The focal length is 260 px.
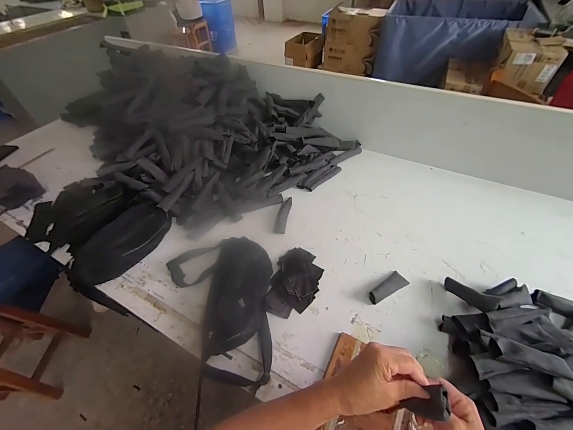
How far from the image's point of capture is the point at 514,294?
1.772 ft

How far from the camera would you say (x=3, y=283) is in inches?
30.80

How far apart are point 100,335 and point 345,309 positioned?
1.38m

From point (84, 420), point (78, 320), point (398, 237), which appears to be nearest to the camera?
point (398, 237)

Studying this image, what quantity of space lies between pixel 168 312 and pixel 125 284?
155mm

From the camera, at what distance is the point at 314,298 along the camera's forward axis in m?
0.61

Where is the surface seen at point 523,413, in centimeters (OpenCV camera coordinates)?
(38.0, 31.7, 41.0)

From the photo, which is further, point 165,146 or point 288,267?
point 165,146

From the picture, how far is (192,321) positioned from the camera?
0.60 meters

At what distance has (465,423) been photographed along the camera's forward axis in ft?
1.01

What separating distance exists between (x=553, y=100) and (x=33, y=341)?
274.6 cm

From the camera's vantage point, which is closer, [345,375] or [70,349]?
[345,375]

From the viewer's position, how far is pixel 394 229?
73.1 centimetres

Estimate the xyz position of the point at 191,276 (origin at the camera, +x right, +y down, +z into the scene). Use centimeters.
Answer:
(-24.5, 15.9, 65.4)

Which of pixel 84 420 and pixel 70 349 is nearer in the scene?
pixel 84 420

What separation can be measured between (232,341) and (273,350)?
8.9cm

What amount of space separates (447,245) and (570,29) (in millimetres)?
2226

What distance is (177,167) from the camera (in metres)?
0.80

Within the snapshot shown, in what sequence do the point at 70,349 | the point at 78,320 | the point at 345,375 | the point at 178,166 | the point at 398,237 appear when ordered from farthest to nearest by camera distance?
the point at 78,320
the point at 70,349
the point at 178,166
the point at 398,237
the point at 345,375

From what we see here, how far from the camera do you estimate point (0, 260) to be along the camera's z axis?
2.569 ft

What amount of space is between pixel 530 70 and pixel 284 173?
197.7 cm

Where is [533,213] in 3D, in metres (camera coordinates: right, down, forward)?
(0.680, -0.003, 0.709)

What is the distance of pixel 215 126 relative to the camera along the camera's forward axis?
0.84 meters
